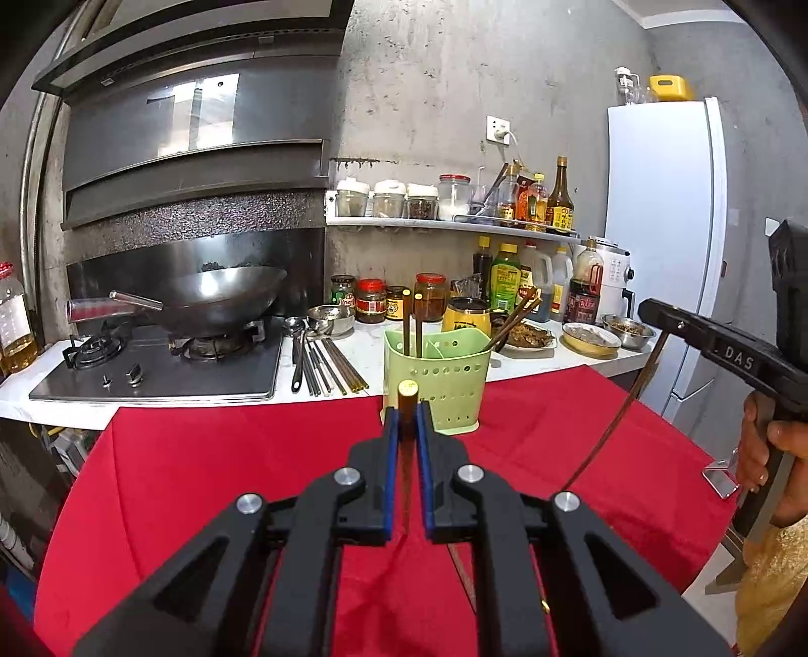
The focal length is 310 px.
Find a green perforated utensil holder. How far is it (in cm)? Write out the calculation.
Location: (450, 373)
Edge pixels: (384, 379), (485, 381)
Size in the image = √((485 − 384)² + (381 − 379)²) = 101 px
True size ≈ 13.6 cm
Distance = focal length × true size ÷ size in the image = 310 × 13.6 ÷ 101 = 41.7 cm
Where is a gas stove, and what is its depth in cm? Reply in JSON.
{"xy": [248, 361], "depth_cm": 57.9}
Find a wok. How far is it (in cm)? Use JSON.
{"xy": [206, 304], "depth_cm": 45.7}
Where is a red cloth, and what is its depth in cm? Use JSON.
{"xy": [161, 471], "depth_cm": 28.9}
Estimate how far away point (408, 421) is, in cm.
11.1
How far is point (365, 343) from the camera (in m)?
0.733
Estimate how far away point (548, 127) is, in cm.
82.7
